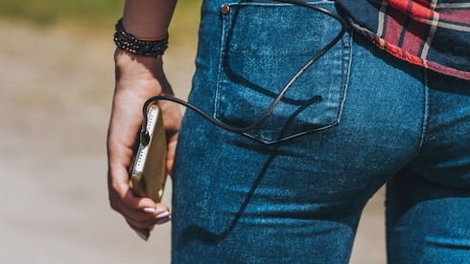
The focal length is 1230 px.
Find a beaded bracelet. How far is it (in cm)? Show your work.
Location: (139, 42)
Opposite edges: (114, 35), (166, 49)
Size in the image = √((166 - 114)² + (49 - 35)²) = 54 px
Actual size ≈ 5.6 cm
Depth = focal length × actual size / size in the image = 1230 × 5.6 / 54 = 127.6 cm
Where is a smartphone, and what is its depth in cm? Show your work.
Location: (151, 157)
Opposite edges: (147, 197), (154, 104)
Size in the image = √((154 - 147)² + (197 - 104)²) = 93 px
Actual size ≈ 9.8 cm
Depth = focal length × actual size / size in the image = 1230 × 9.8 / 93 = 129.6 cm
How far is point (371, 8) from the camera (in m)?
1.18
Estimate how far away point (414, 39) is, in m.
1.19
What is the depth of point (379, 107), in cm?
116.9
